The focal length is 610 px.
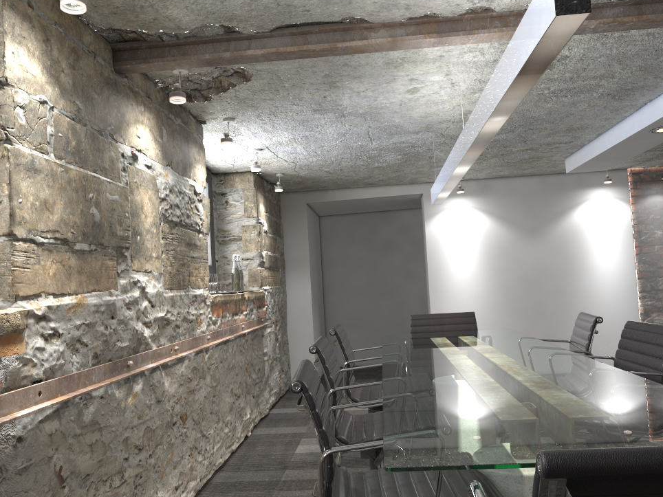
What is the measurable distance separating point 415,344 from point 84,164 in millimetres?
2150

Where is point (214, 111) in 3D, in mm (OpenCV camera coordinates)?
(-689, -808, 3588)

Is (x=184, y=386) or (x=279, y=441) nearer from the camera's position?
(x=184, y=386)

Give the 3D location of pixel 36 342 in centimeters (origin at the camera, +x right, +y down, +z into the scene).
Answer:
(-89, 28, 184)

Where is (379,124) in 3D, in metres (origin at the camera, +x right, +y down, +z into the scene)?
(0.33, -0.84, 4.11)

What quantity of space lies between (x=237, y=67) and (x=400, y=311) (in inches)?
218

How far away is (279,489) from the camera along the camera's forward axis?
10.8 feet

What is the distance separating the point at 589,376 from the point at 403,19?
156 centimetres

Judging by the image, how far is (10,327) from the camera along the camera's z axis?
1.69 metres

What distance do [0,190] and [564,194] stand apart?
5942 mm

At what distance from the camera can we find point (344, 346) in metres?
3.54

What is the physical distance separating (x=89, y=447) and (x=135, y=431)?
1.31 ft

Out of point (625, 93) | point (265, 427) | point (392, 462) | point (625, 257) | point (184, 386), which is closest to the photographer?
point (392, 462)

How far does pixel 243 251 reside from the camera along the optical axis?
5460 mm

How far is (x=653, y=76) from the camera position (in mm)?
3414

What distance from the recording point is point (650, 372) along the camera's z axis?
249cm

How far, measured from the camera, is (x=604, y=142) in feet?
15.6

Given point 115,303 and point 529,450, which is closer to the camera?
point 529,450

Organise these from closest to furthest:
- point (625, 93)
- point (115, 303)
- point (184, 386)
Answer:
1. point (115, 303)
2. point (184, 386)
3. point (625, 93)

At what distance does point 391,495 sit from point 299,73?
6.70 ft

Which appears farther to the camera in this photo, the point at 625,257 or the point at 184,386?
the point at 625,257

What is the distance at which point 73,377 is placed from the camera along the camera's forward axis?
6.57 feet

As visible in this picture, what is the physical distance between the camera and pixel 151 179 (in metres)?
2.91
